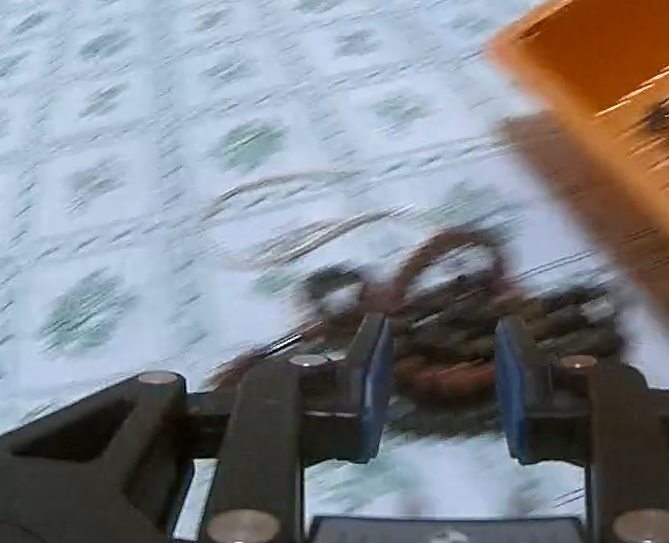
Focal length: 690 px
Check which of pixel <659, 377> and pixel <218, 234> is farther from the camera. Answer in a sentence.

Pixel <218, 234> is the more distant one.

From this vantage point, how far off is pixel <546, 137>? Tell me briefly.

342 mm from the camera.

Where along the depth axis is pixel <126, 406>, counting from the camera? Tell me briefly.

Depth: 92 mm.

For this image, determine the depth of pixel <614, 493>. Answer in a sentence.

The depth is 66 mm.

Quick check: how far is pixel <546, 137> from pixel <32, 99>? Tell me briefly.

Estimated: 344 mm.

